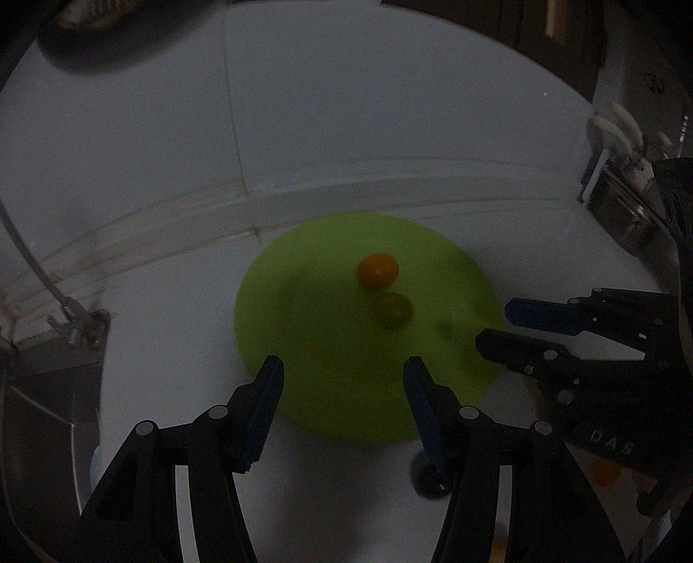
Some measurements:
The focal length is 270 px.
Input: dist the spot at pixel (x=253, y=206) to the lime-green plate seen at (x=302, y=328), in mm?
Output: 148 mm.
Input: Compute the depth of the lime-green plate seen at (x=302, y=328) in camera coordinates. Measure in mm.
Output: 202 mm.
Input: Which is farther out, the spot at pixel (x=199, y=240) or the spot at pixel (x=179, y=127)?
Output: The spot at pixel (x=199, y=240).
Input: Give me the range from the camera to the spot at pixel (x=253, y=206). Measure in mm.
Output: 261 mm.
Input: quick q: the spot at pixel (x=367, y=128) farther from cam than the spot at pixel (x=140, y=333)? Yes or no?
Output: Yes.
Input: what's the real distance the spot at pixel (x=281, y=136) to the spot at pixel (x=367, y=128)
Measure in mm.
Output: 90 mm.
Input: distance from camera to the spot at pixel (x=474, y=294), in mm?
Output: 217 mm.
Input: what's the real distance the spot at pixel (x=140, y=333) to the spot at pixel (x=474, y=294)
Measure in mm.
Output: 312 mm.
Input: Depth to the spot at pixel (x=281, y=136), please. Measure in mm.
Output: 224 mm.
